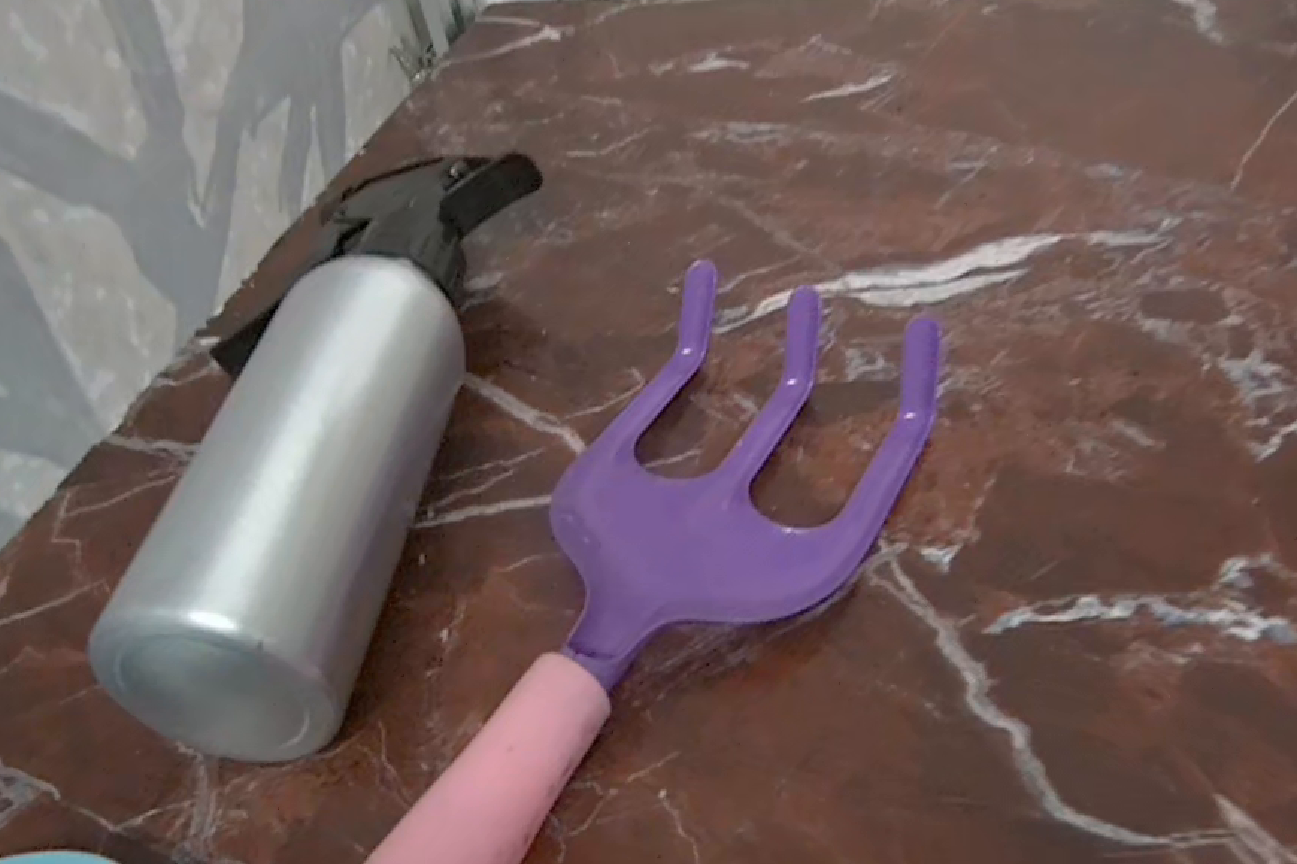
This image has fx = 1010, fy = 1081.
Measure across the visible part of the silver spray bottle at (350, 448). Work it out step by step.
True size: about 4.6 cm
Edge pixels: (224, 401), (425, 476)
Size in pixels = sqrt((425 - 224)^2 + (476 - 401)^2) = 215 px
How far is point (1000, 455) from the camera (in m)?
0.229
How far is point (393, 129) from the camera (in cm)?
39.9
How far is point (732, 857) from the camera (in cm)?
17.6
